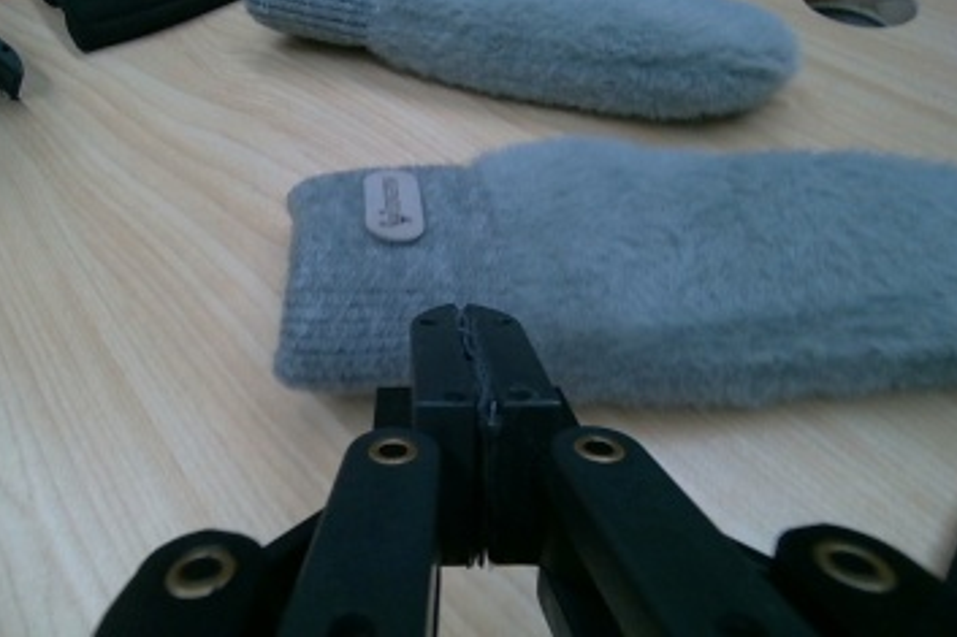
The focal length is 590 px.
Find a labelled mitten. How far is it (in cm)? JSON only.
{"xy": [714, 277], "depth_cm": 15.2}
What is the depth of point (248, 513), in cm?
15.7
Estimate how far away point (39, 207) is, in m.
0.225
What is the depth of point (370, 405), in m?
0.173
